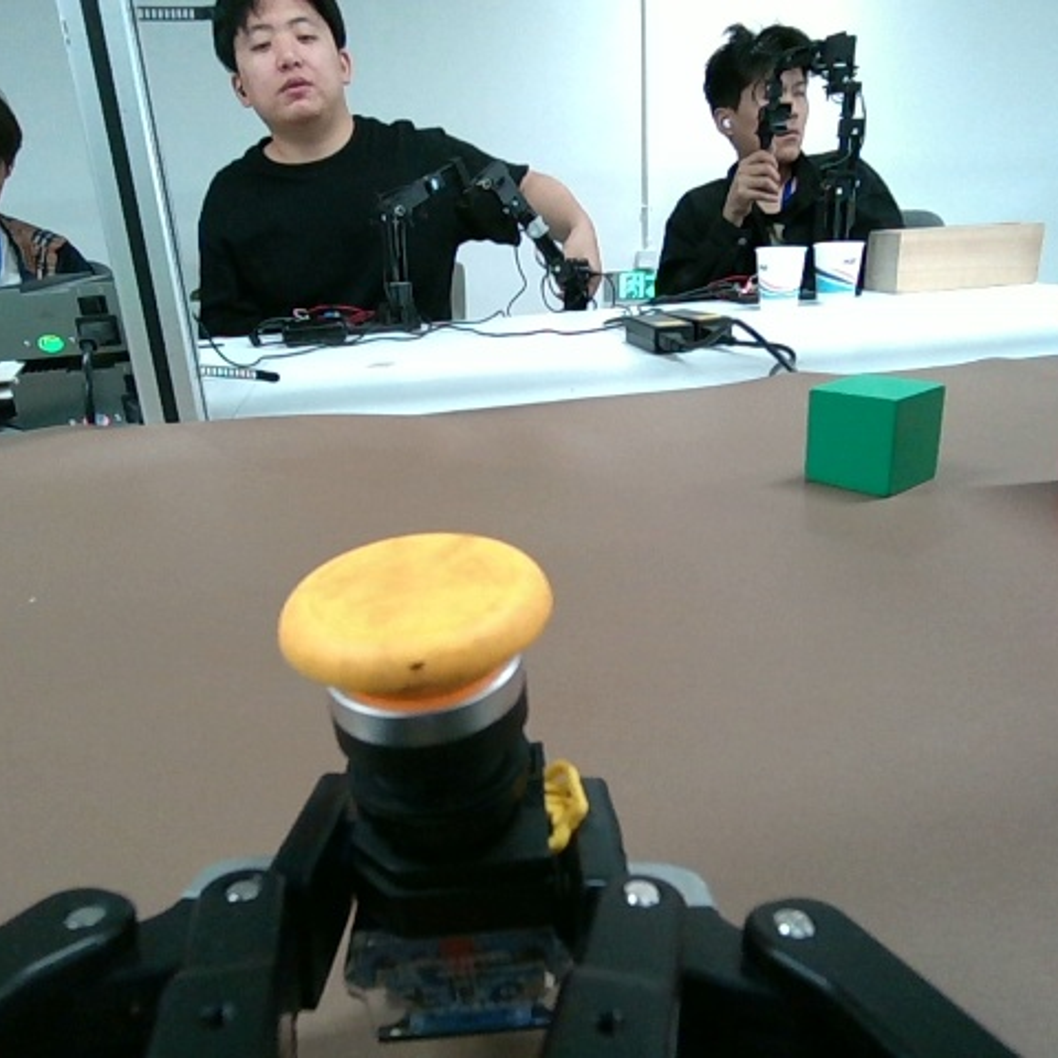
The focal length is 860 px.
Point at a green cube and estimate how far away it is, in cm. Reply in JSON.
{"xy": [873, 424], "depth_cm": 41.6}
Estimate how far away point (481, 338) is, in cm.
111.2
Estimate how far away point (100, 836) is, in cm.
21.8
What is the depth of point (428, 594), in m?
0.11
